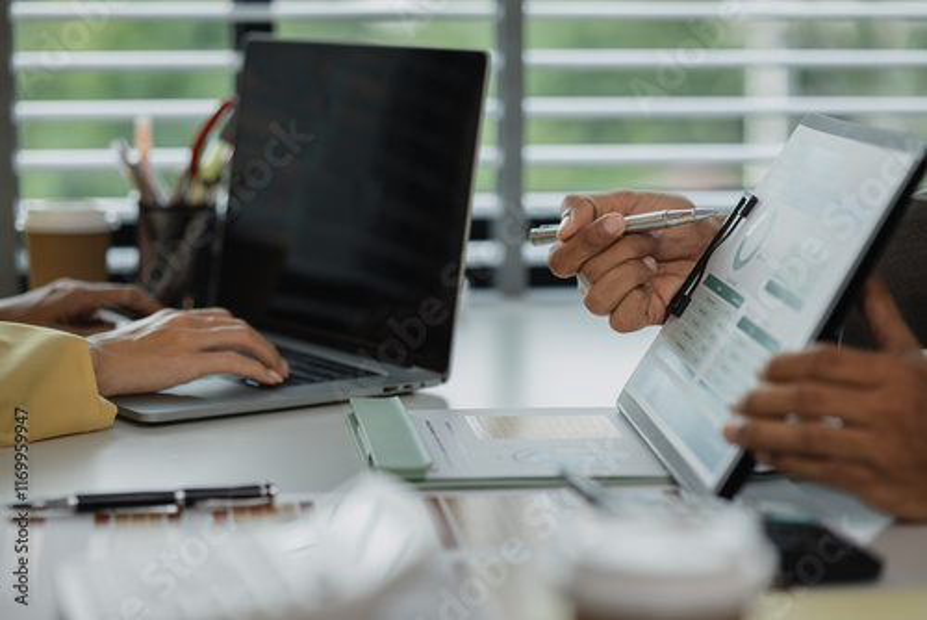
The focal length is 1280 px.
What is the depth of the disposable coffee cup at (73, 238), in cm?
163.5
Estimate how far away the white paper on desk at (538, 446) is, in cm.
95.9
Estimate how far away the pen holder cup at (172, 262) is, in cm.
160.4
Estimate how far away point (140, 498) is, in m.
0.825
